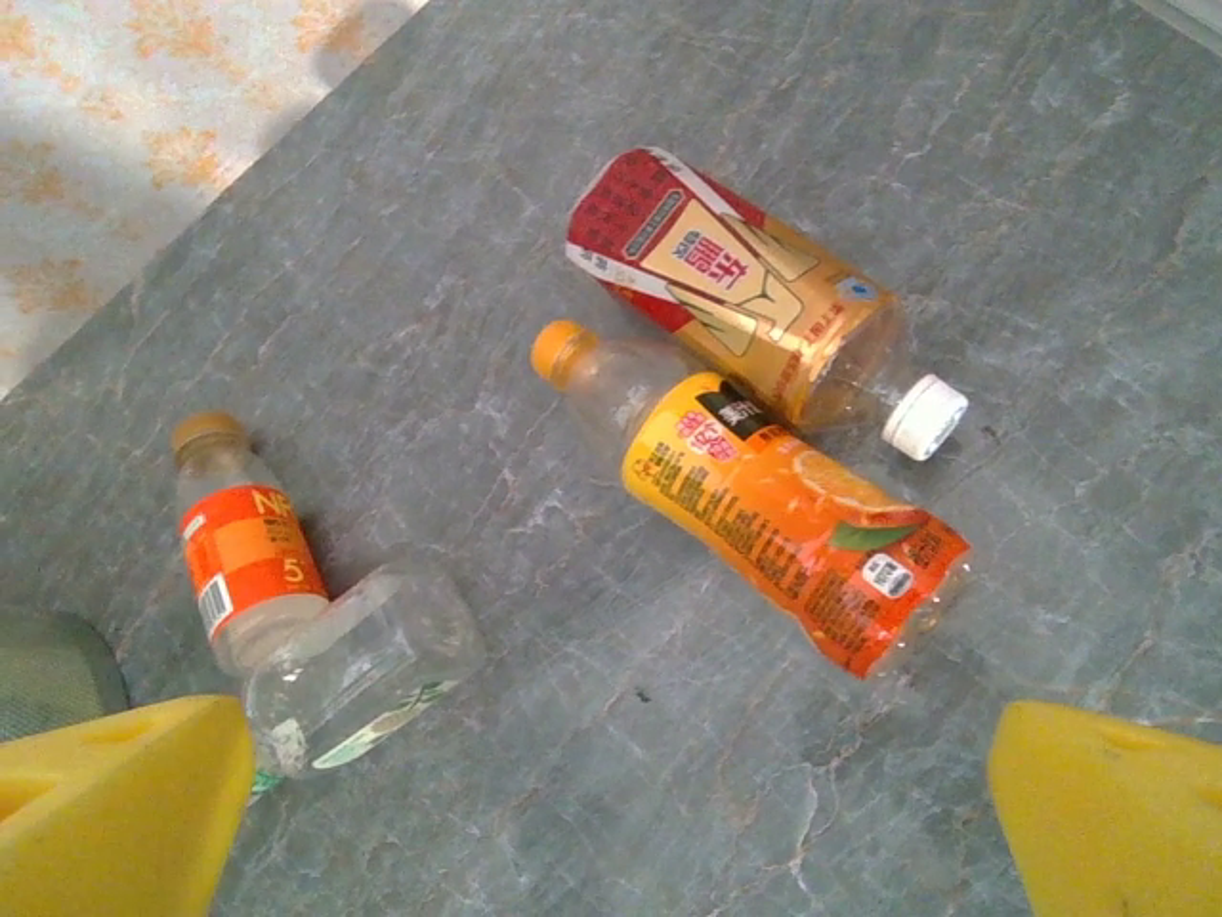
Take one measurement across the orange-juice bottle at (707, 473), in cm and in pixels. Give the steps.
Physical size ≈ 20.4 cm
Edge pixels: (531, 357), (933, 622)
Apparent size = √((933 − 531)² + (622 − 357)²) = 481 px
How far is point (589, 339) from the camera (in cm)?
34.3
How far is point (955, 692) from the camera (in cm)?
28.5
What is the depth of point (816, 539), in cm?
25.9
